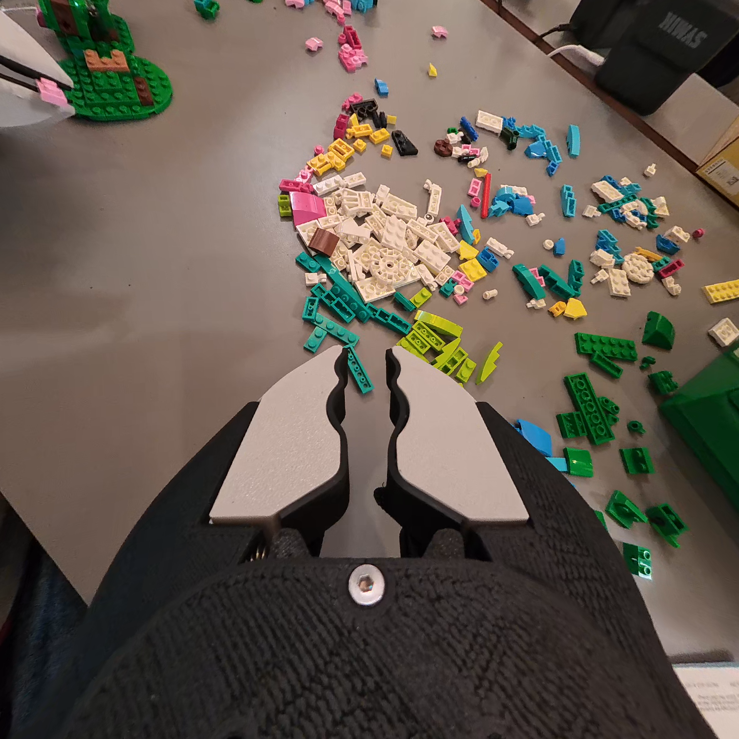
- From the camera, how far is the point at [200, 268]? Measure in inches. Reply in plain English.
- From where the picture was taken, the point at [200, 268] is about 7.8 inches away.
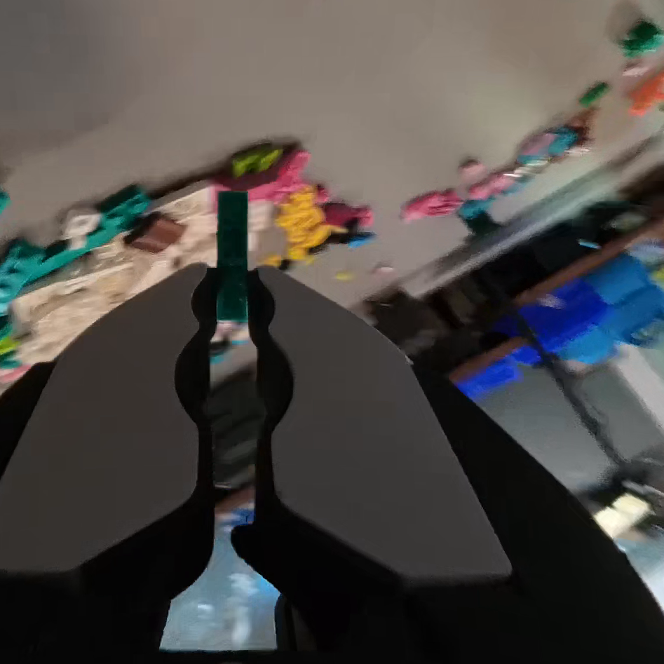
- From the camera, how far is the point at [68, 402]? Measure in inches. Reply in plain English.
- From where the picture was taken, the point at [68, 402] is about 3.2 inches away.
